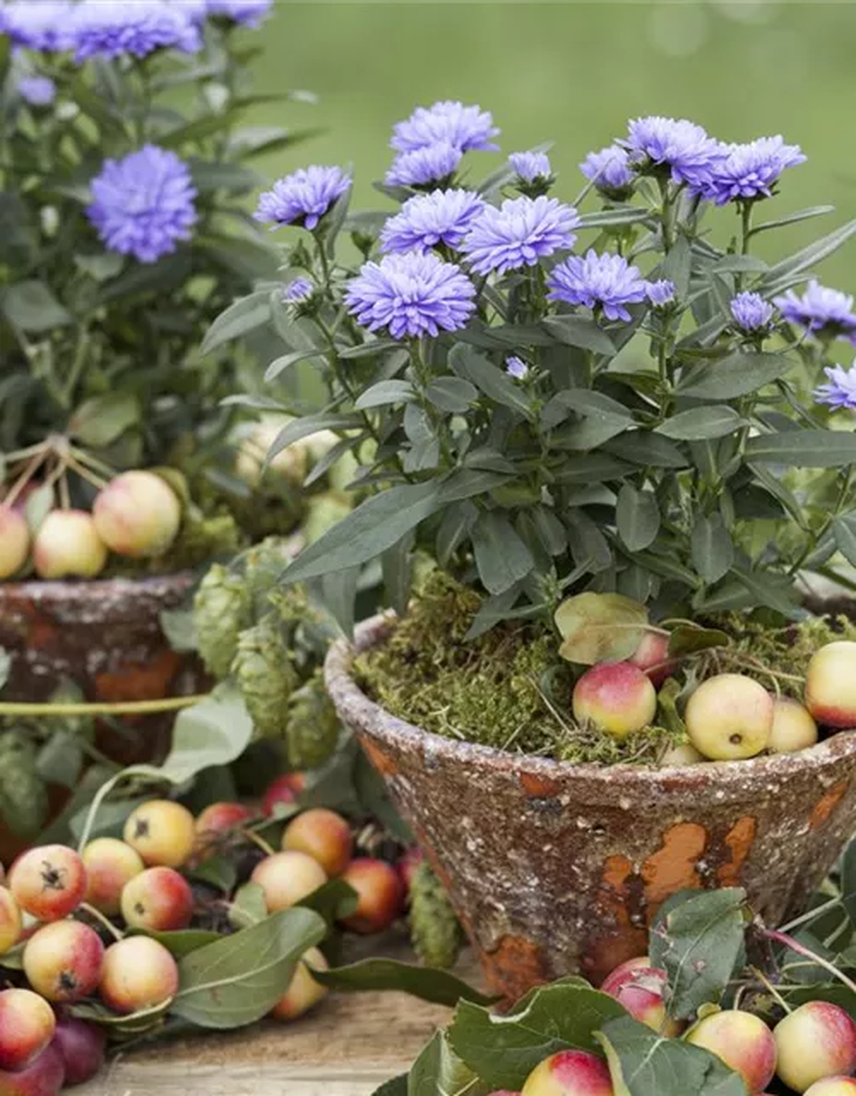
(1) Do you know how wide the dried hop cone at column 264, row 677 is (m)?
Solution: 0.022 m
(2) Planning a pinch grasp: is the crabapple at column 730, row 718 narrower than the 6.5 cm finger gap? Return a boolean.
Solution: true
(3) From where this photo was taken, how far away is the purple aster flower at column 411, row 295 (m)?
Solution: 0.792 m
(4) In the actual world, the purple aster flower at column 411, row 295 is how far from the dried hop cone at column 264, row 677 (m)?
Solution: 0.222 m
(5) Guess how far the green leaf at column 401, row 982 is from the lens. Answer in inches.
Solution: 36.2 in
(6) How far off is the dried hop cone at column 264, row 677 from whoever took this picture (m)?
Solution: 0.971 m
